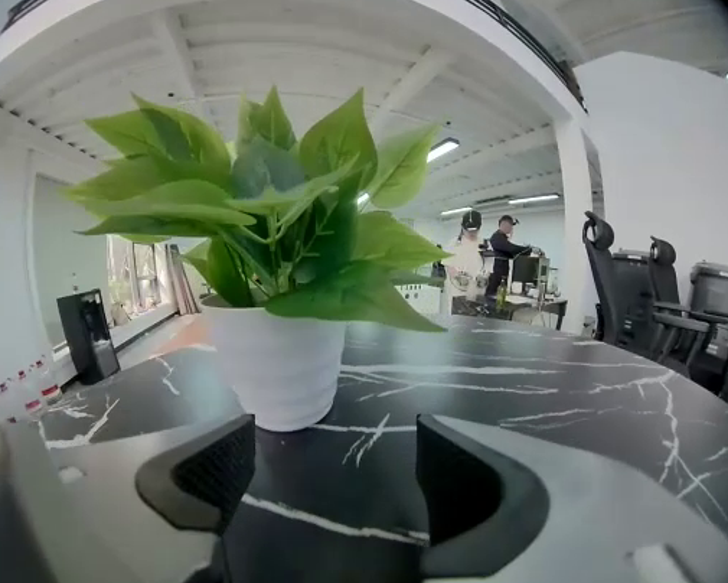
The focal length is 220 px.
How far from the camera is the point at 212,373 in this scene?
0.666ft

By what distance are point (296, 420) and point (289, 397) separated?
0.02 m

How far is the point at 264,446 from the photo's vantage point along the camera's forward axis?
0.12 meters

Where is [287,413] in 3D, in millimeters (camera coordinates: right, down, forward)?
(-53, 86, 133)

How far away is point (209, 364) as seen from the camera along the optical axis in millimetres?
223

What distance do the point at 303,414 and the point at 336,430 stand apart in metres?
0.03

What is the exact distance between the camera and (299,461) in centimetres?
10.9

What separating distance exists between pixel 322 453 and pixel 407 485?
2.24 inches

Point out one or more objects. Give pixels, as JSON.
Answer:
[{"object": "white pot", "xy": [274, 367]}]

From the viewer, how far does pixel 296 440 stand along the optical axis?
127 millimetres

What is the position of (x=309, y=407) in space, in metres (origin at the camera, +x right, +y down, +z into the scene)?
(-0.039, 0.084, 0.141)

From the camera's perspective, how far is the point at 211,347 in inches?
10.99

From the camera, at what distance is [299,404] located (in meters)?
0.14

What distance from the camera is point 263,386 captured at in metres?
0.12
